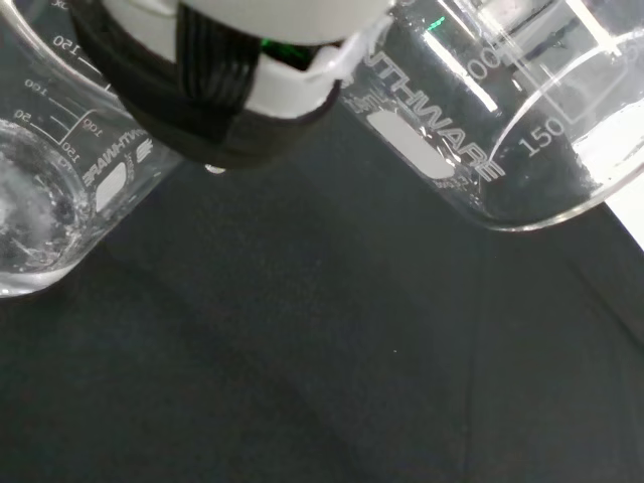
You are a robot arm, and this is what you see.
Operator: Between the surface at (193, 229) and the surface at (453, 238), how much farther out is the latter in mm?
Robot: 190
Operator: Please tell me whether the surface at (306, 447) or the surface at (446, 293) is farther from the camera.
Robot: surface at (446, 293)
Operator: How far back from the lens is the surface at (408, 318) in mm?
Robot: 361
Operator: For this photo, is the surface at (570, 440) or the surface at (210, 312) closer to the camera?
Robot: surface at (210, 312)
